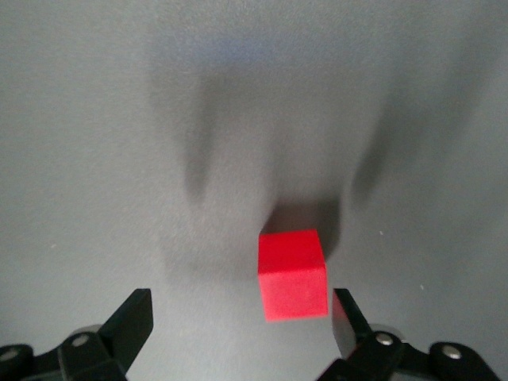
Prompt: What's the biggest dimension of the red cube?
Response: 47mm

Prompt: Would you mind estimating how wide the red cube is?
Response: 34mm

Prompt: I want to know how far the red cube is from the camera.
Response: 157mm

